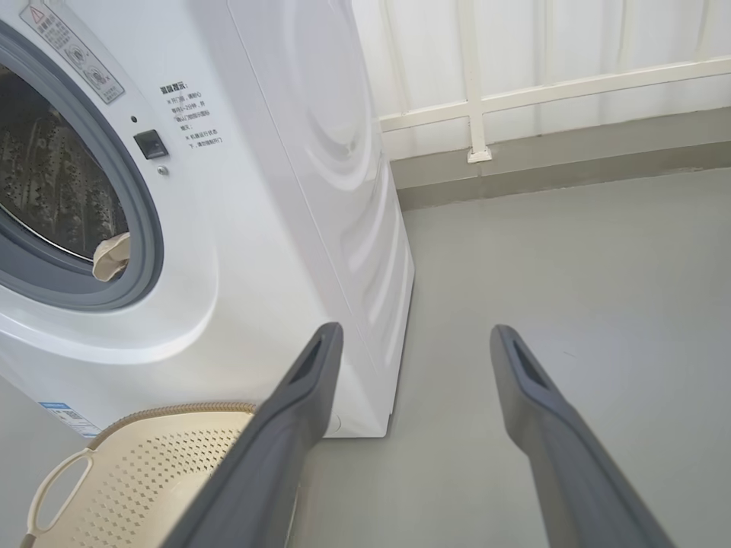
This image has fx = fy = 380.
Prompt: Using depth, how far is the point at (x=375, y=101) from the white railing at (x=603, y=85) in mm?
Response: 606mm

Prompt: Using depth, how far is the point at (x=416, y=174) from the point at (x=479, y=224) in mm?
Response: 285mm

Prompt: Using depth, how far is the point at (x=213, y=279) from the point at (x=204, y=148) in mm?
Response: 145mm

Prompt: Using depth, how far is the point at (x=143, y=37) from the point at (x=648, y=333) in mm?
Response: 674mm

